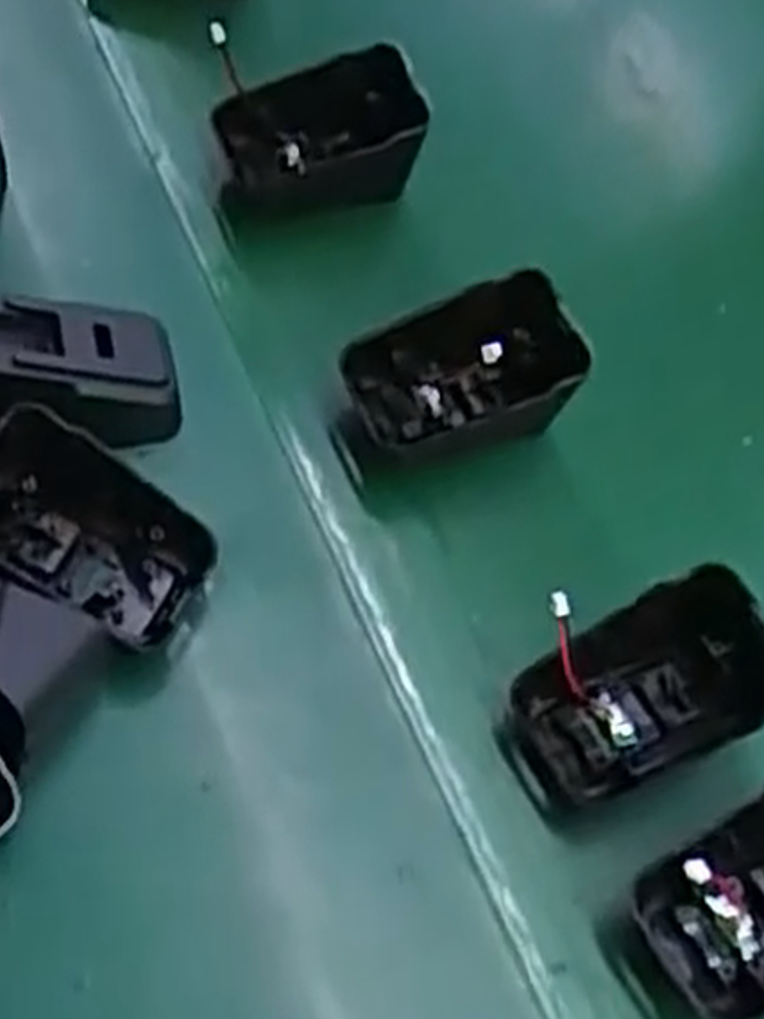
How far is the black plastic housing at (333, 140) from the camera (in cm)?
49.3
